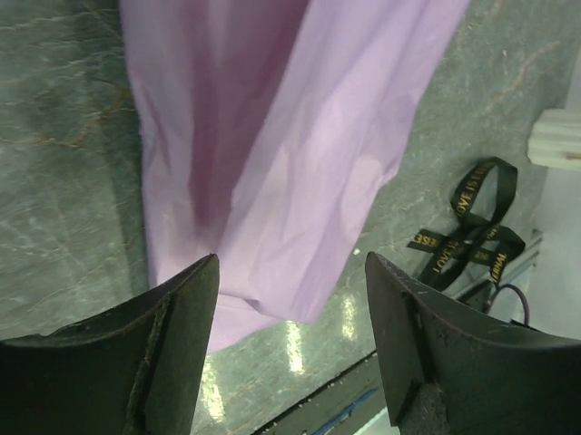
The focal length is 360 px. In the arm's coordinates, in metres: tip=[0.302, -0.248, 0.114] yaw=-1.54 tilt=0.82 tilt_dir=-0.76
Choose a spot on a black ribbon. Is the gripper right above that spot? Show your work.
Black ribbon: pixel (463, 248)
Spot straight below the gripper: (251, 239)
Error right in the image ≈ 0.375 m
Error up in the image ≈ -0.138 m
Image right, in the arm's axes = (cos(yaw), sin(yaw)) = (cos(-1.54), sin(-1.54)) = (0.031, -1.000)
Image up, in the arm's axes = (-sin(yaw), cos(yaw)) = (1.000, 0.031)
Move = error right × image right + error up × image up = 0.375 × (0.031, -1.000) + (-0.138) × (1.000, 0.031) = (-0.126, -0.379) m
Target = tip + move = (0.302, -0.248) + (-0.126, -0.379) = (0.176, -0.627) m
Distance to move = √((-0.126)² + (-0.379)²) = 0.399 m
Lined up (within 0.02 m)? 0.399 ≥ 0.02, so no
